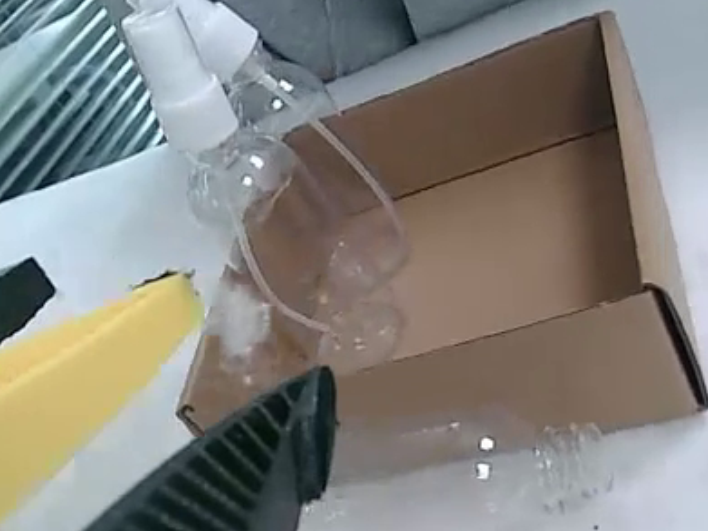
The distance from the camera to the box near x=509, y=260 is 0.35 meters.
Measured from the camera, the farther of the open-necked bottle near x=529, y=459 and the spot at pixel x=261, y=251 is the spot at pixel x=261, y=251.
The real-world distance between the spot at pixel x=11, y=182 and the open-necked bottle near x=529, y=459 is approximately 0.97 meters.
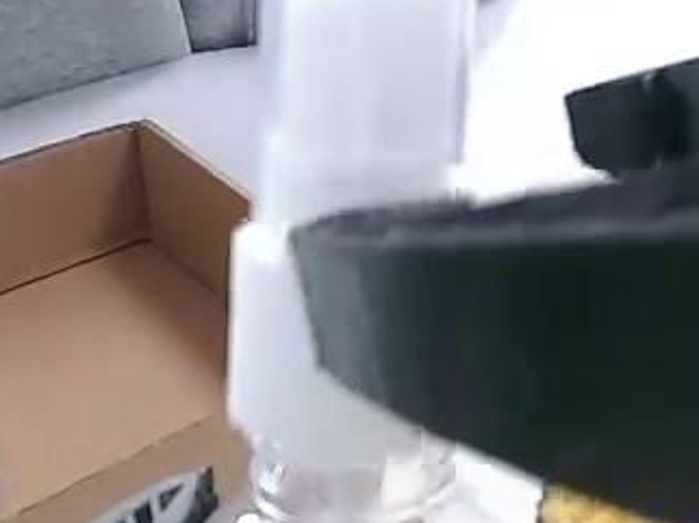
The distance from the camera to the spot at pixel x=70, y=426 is 0.30 meters.
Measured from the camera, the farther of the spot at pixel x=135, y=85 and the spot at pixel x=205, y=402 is the spot at pixel x=135, y=85.
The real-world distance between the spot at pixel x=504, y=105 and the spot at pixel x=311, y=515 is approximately 0.41 meters.
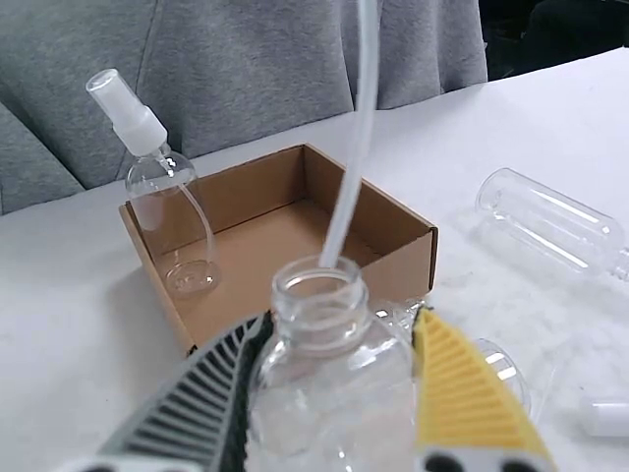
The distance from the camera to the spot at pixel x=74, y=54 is 0.41 meters.
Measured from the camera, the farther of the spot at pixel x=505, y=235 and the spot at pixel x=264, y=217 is the spot at pixel x=264, y=217.
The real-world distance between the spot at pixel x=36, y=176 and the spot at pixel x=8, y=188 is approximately 0.03 meters.
